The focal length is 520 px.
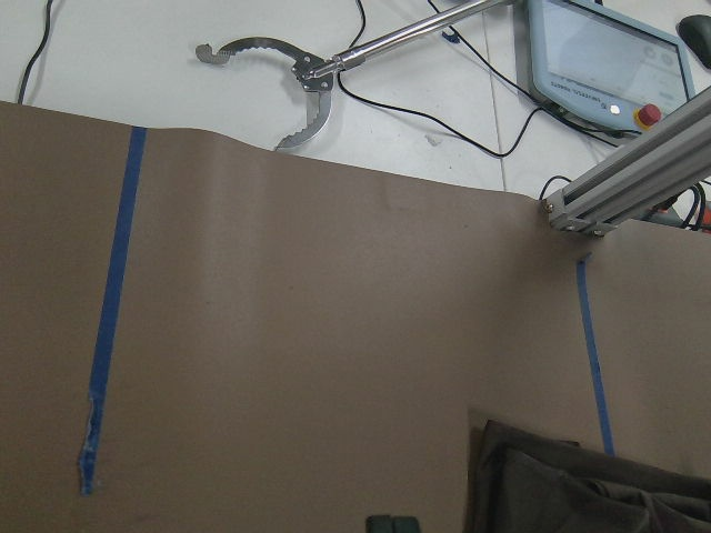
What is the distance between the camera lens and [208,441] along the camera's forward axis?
335 mm

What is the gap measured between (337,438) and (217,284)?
138mm

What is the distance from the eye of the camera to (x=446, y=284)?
1.434ft

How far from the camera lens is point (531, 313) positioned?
0.458m

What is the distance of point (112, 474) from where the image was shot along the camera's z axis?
0.311 metres

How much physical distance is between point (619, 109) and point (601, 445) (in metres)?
0.492

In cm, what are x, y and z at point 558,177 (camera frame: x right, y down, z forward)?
(24.7, -11.3, 63.1)

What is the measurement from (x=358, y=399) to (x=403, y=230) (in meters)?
0.148

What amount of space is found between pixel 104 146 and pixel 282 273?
15.9cm

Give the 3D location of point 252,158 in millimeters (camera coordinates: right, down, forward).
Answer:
(-83, -89, 413)

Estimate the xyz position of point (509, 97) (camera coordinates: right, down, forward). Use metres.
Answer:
(0.206, -0.232, 0.695)

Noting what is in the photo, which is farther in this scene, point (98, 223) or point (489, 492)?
point (489, 492)

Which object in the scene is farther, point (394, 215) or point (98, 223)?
point (394, 215)

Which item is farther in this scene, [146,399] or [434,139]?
[434,139]

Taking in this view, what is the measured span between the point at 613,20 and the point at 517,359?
0.630 m

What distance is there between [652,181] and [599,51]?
0.438m

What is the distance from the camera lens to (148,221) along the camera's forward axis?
369mm

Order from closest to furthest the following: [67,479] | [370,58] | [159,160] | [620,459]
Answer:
1. [67,479]
2. [159,160]
3. [620,459]
4. [370,58]

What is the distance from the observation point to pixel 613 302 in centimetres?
49.5

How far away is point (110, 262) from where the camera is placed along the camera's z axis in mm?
351

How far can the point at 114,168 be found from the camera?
37.3 cm

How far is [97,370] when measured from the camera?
0.327 m

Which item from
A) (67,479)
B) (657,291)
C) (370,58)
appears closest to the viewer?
(67,479)
